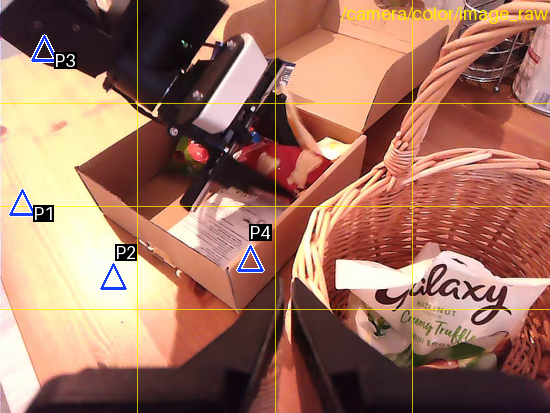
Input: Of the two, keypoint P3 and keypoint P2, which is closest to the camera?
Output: Keypoint P3, by the look of it.
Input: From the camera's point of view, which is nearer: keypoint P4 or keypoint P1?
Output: Keypoint P4, by the look of it.
